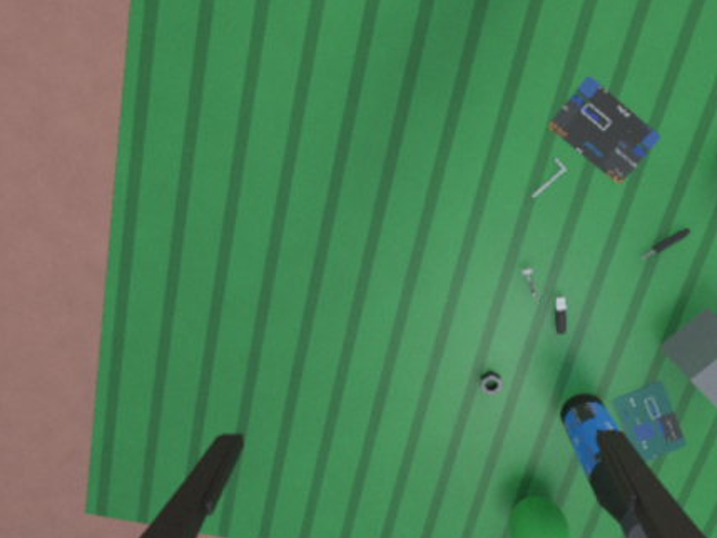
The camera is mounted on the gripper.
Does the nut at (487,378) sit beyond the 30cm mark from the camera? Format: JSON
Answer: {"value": true}
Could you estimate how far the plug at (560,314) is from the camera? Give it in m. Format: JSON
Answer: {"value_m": 0.454}
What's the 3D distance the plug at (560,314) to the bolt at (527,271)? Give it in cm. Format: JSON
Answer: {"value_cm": 5.5}
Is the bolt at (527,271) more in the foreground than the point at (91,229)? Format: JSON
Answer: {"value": true}
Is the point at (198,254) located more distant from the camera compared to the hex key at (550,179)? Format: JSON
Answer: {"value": true}
